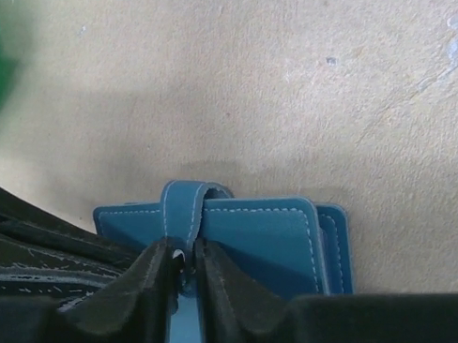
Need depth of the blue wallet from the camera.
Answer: 131 mm.
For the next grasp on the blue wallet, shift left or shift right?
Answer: Right.
